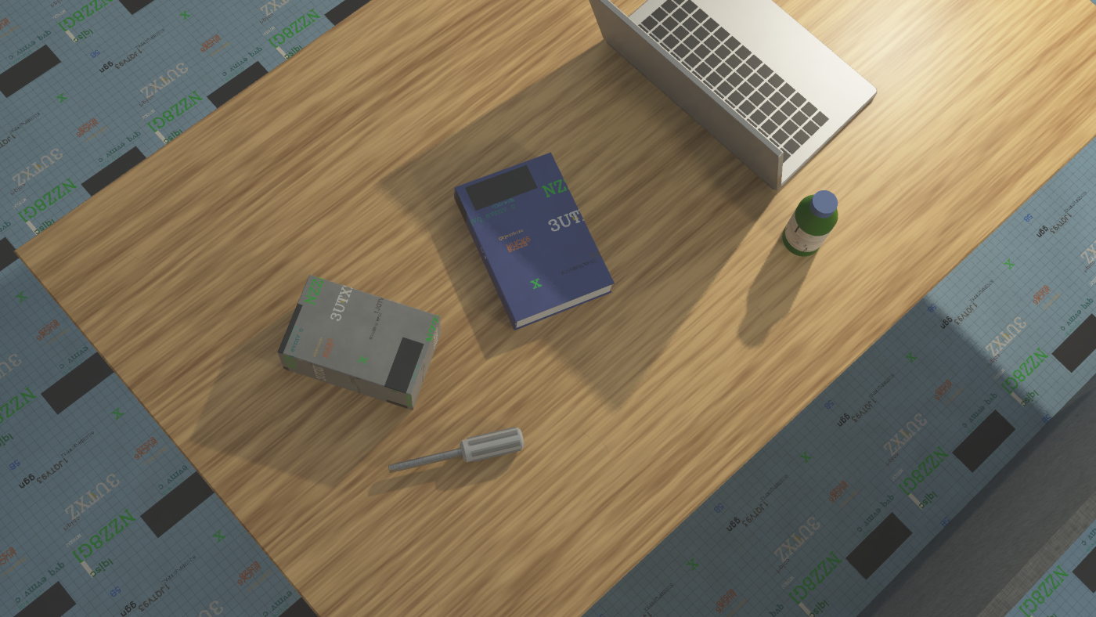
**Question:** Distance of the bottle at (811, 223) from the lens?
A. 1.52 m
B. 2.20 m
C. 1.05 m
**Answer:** A

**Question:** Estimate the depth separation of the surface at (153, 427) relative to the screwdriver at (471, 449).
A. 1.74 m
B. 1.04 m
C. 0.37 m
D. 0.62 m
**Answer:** D

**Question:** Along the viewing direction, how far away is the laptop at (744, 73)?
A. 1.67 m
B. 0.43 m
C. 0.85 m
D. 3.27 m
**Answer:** A

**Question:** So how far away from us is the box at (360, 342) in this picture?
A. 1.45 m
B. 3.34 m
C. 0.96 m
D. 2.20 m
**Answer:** A

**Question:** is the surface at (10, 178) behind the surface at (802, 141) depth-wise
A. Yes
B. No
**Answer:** A

